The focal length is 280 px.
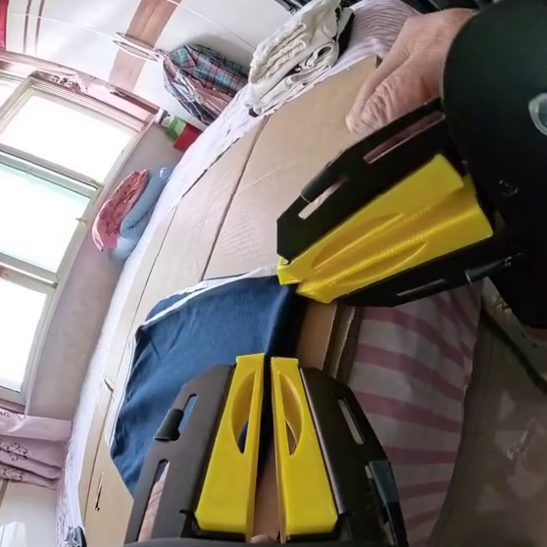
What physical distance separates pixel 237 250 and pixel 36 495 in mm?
2357

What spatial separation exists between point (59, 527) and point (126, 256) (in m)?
1.98

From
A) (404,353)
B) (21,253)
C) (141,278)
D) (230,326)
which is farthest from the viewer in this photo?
(21,253)

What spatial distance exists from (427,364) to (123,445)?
442 millimetres

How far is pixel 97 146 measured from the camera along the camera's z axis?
257.6cm

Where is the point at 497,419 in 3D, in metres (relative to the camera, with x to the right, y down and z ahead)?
(0.581, 0.313, 0.497)

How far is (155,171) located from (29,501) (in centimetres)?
267.8

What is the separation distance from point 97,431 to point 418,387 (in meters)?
1.00

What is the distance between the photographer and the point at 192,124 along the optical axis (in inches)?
99.26

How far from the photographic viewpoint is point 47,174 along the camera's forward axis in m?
2.19

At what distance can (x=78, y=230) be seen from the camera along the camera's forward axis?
2.18 m

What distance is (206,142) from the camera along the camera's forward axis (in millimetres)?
1342

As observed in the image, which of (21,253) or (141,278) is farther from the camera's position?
(21,253)

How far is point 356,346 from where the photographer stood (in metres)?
0.21

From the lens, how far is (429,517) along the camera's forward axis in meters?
0.22

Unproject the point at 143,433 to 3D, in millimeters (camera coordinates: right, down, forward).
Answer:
(-184, 214, 312)

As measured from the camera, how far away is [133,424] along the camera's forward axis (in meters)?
0.34

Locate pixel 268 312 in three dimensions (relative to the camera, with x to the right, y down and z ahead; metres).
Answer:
(-0.004, 0.031, 0.226)

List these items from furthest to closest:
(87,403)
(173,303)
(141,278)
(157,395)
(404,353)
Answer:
(87,403) > (141,278) > (173,303) > (157,395) > (404,353)

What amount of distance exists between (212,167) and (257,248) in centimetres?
56.5

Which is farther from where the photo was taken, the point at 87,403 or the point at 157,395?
the point at 87,403

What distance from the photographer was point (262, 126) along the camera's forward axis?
0.60 metres

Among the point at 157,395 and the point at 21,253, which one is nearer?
the point at 157,395
